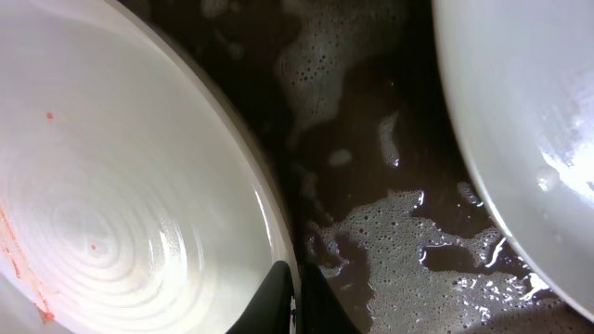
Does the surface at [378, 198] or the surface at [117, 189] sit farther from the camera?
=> The surface at [117, 189]
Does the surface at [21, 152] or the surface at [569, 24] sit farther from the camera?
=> The surface at [21, 152]
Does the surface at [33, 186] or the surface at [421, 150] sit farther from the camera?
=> The surface at [33, 186]
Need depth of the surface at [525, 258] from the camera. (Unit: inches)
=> 3.3 in
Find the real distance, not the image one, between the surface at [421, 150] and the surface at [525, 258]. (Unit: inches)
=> 1.7 in
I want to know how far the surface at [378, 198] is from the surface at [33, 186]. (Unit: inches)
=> 5.4 in
